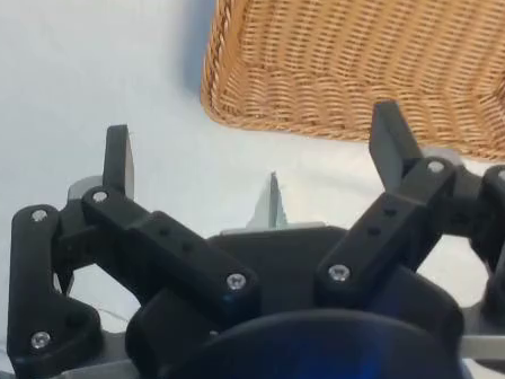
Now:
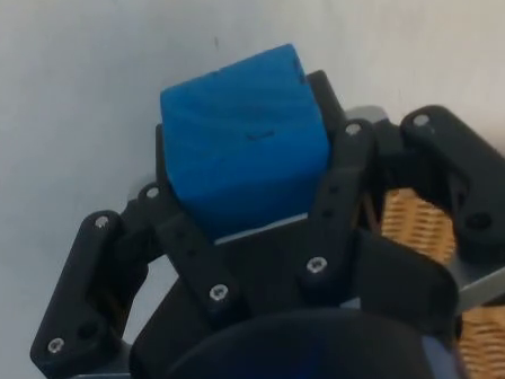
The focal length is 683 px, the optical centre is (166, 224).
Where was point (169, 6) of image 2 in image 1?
out of view
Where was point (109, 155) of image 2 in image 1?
out of view
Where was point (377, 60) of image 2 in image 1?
out of view
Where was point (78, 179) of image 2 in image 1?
out of view
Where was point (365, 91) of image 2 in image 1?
out of view
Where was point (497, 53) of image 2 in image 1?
out of view
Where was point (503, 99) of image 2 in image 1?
out of view
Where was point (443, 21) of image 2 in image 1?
out of view
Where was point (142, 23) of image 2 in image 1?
out of view
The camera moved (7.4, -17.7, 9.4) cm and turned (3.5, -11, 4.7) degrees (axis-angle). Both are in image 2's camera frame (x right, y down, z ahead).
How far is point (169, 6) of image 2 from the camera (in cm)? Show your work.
In image 1: out of view, so can't triangulate
Estimated depth ≈ 34.8 cm
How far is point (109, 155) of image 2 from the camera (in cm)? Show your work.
In image 1: out of view, so can't triangulate
Estimated depth ≈ 41.8 cm
